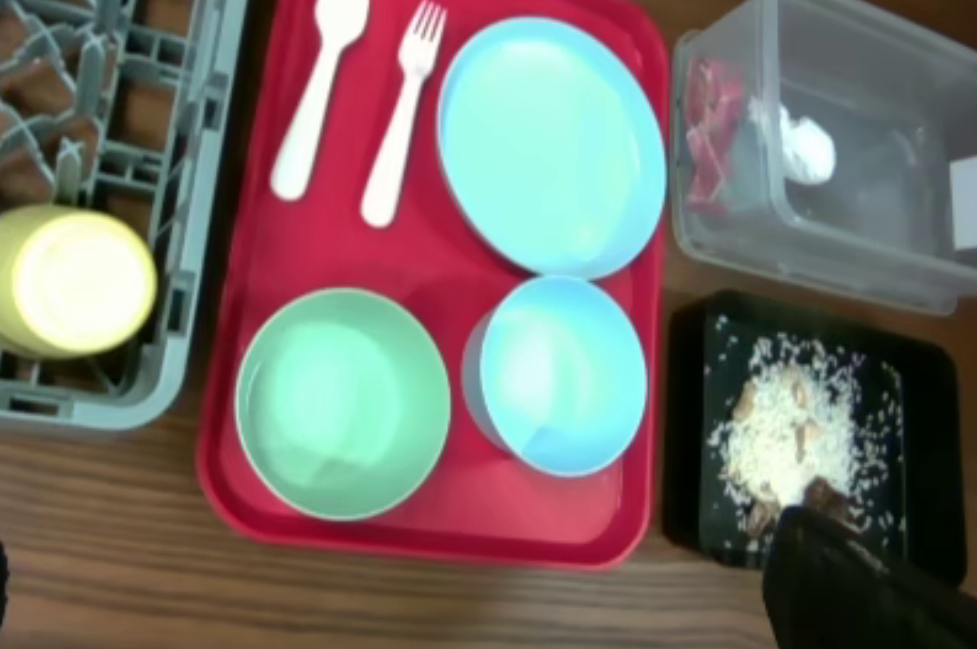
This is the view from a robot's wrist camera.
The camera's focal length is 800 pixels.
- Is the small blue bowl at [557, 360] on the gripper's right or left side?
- Right
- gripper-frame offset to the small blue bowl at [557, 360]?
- Right 111 mm, then down 212 mm, then forward 368 mm
